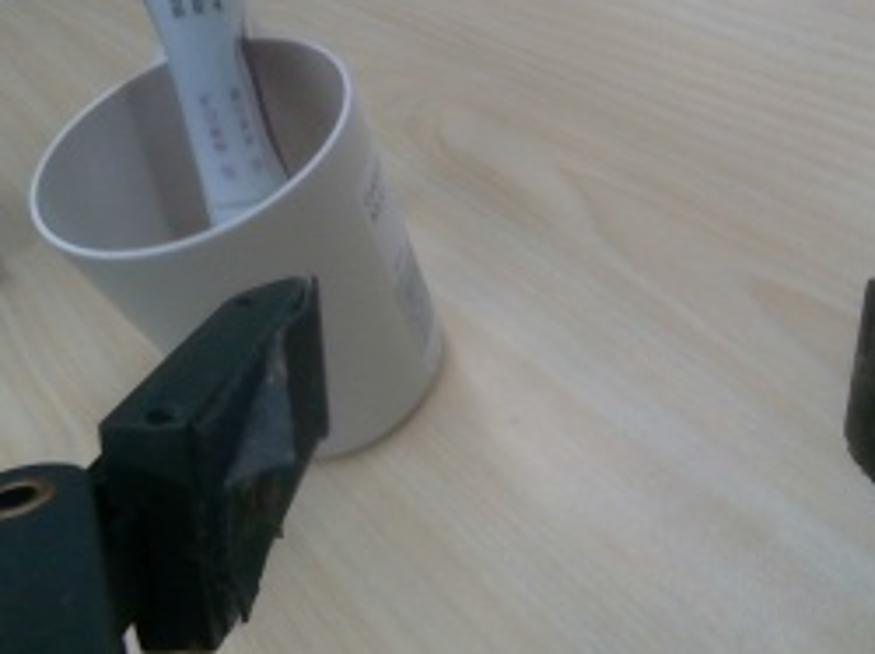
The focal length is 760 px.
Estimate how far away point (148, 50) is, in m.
0.41
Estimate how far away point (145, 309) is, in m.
0.17
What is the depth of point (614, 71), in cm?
32.4
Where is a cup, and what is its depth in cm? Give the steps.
Pixel: (113, 194)
Endpoints: (164, 347), (370, 133)
Size in the image = sqrt((370 - 164)^2 + (347 - 133)^2) = 297 px
Actual size: about 6.8 cm
Distance = focal length * actual size / size in the image = 760 * 6.8 / 297 = 17.4 cm
